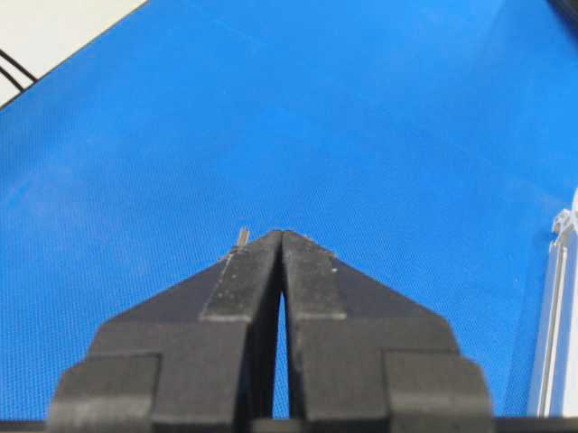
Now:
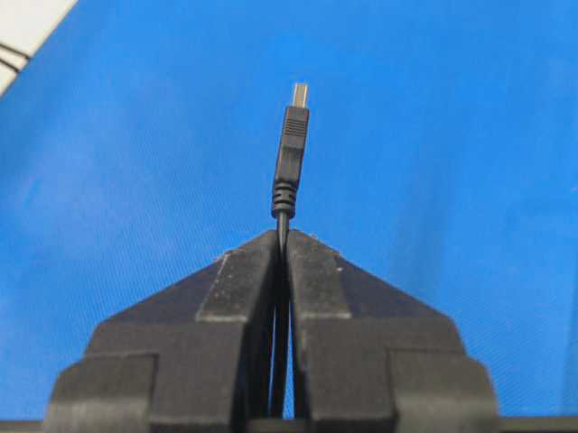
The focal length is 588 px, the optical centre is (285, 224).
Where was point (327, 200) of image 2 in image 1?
hidden
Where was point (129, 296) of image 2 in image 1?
[96, 306]
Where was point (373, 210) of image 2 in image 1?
hidden
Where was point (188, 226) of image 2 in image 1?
[163, 251]
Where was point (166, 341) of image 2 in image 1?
on the gripper
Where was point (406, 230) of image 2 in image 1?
hidden
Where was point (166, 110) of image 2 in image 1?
[157, 146]
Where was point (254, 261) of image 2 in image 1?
on the gripper
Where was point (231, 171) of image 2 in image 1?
[211, 209]
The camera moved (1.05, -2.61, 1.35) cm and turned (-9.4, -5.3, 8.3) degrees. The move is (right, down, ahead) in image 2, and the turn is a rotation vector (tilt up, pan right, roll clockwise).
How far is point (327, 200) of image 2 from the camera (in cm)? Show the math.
Same point in image 1: hidden, so can't triangulate
Depth ≈ 25.8 cm
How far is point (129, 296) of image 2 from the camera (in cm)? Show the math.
Same point in image 1: (96, 306)
Lens distortion: small
With the camera's turn undone = (96, 306) rotated by (9.4, 5.3, -8.3) degrees = (163, 230)
Disparity in y = 230 - 296 = -66 px
Pixels from centre = 230 - 224 = 6 px
Depth = (focal length × move down - pixels from centre × move ahead) / disparity = (588 × (-2.61) - 6 × 1.35) / (-66) = (-1534.68 - 8.1) / (-66) = -1542.78 / (-66) = 23.4 cm
